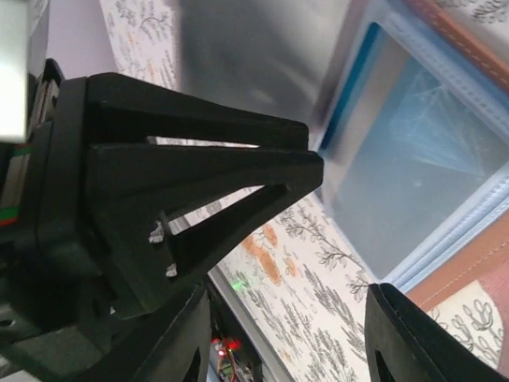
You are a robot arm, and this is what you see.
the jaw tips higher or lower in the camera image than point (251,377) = higher
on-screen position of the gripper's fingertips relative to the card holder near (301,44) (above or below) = below
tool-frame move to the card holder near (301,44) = right: 0 centimeters, up: 5 centimeters, forward: 8 centimeters
